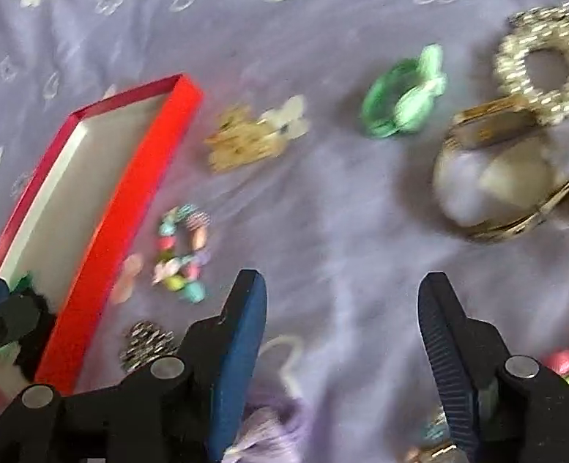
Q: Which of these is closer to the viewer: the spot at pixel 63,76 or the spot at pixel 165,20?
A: the spot at pixel 165,20
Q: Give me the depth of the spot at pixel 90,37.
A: about 0.504 m
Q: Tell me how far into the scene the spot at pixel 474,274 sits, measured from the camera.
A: about 0.167 m
